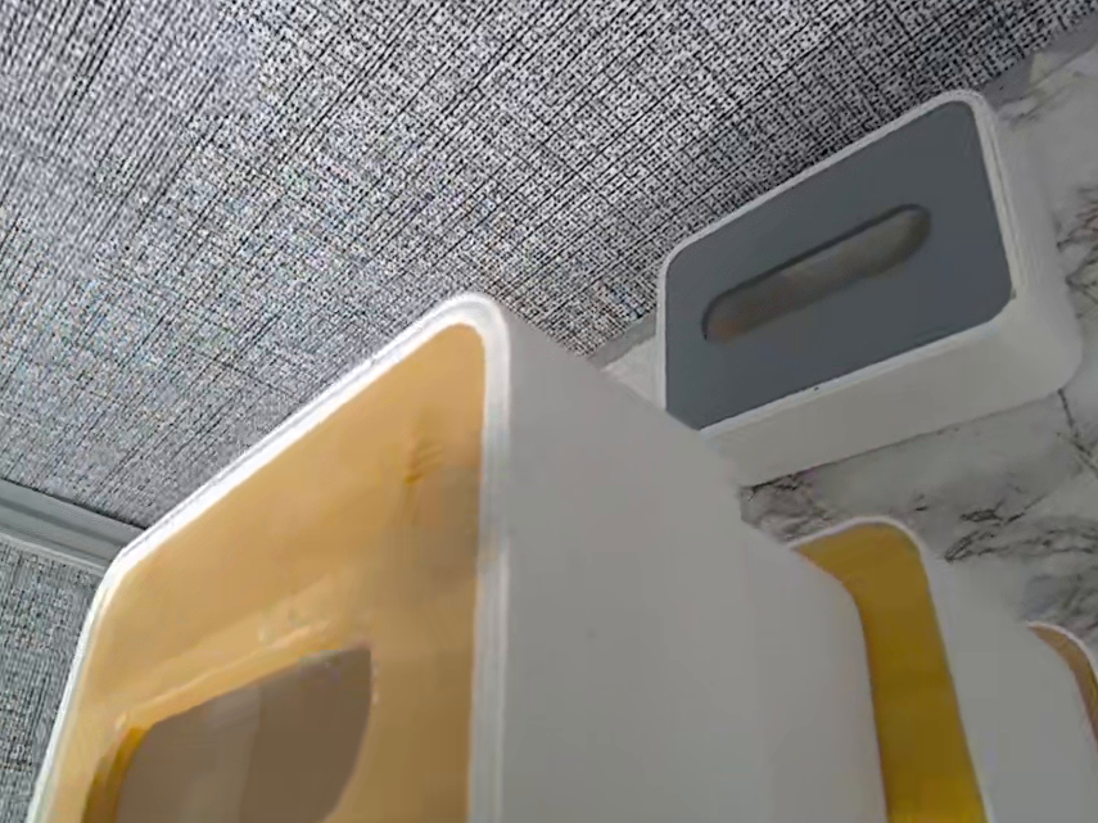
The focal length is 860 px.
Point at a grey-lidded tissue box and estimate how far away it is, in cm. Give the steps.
Pixel: (868, 313)
Edge pixels: (810, 168), (896, 441)
Size in the image = sqrt((896 - 810)^2 + (441 - 168)^2) = 286 px
Physical size ≈ 13.5 cm
Distance = focal length * physical size / size in the image = 860 * 13.5 / 286 = 40.6 cm
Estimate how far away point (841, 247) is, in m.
0.410
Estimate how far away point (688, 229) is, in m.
0.565
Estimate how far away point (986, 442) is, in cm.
38.6
